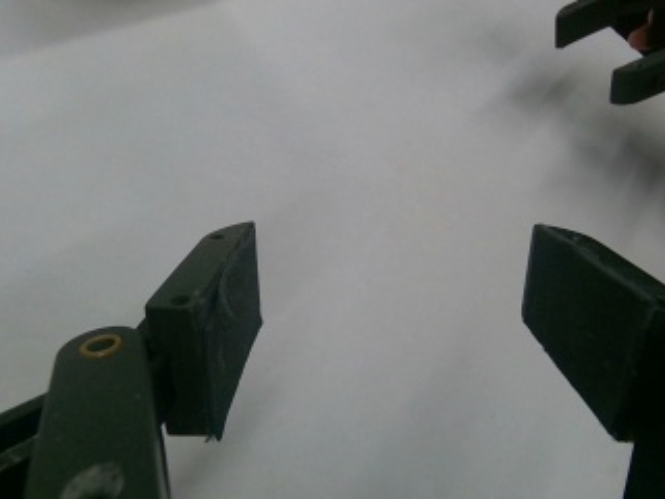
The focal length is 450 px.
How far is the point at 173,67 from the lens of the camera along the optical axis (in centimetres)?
20.5

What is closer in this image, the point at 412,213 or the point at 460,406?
the point at 460,406

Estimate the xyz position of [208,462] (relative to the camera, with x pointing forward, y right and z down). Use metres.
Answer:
(0.138, -0.038, 0.065)

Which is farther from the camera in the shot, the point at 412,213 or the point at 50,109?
the point at 412,213

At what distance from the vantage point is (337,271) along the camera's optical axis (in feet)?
0.62

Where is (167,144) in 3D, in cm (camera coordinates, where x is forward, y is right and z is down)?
(18.4, -6.7, -4.3)

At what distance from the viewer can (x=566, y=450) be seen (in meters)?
0.19

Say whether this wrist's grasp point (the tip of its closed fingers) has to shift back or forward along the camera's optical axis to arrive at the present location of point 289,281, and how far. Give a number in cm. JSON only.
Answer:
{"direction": "forward", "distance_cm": 6.4}

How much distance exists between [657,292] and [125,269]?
14.9 cm

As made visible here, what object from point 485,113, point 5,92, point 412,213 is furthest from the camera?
point 485,113

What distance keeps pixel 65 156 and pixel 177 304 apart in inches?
4.89

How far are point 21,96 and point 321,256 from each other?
127 mm

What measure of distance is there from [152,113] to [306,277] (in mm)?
94

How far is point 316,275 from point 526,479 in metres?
0.12

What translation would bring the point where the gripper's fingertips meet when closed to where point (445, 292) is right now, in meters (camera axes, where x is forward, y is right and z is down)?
(0.092, 0.039, 0.012)

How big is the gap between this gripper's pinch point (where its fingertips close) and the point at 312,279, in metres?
0.07

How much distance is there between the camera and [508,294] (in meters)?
0.22

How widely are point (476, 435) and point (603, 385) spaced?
0.11 meters

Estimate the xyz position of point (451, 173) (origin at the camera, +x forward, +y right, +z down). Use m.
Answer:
(0.246, 0.066, -0.042)

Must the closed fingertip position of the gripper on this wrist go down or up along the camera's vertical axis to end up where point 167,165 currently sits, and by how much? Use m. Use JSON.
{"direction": "up", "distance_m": 0.041}

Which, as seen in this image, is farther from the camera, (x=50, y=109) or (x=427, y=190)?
(x=427, y=190)

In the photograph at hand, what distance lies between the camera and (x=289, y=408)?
0.508 feet

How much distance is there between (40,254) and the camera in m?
0.15

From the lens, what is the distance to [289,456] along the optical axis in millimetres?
148

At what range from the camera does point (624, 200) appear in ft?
0.99

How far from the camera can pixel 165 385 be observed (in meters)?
0.07

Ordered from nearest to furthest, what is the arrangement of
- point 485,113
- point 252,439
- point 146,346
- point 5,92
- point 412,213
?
point 146,346
point 252,439
point 5,92
point 412,213
point 485,113
